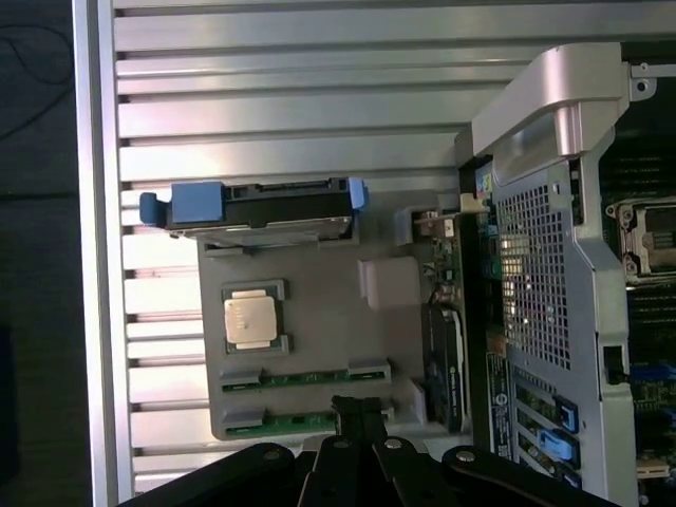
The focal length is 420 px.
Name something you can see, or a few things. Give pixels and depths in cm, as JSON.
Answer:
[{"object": "processor chip", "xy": [254, 317], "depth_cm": 35.3}, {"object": "green expansion card", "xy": [444, 358], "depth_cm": 30.2}, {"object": "upright hard drive", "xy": [254, 207], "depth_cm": 22.1}]

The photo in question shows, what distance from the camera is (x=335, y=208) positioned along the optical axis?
22.2 cm

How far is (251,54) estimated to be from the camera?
38.1 centimetres

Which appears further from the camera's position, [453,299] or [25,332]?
[25,332]

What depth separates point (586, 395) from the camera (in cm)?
22.2

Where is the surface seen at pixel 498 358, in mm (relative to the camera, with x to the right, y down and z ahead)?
(140, 87, 362)

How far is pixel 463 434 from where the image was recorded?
37.3cm

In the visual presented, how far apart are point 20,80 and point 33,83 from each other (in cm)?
3.8

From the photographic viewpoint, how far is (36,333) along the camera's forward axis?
1.18m

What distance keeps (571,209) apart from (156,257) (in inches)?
12.87

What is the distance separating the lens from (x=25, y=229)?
3.897 ft

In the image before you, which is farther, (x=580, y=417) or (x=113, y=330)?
(x=113, y=330)

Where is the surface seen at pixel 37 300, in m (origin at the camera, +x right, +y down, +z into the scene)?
(-0.862, 0.121, 1.183)

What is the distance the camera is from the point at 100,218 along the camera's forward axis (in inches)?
14.77

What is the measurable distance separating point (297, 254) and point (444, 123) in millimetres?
182

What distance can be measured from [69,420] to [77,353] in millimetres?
194

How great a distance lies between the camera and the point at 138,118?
0.38 metres

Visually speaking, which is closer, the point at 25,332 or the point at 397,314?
the point at 397,314
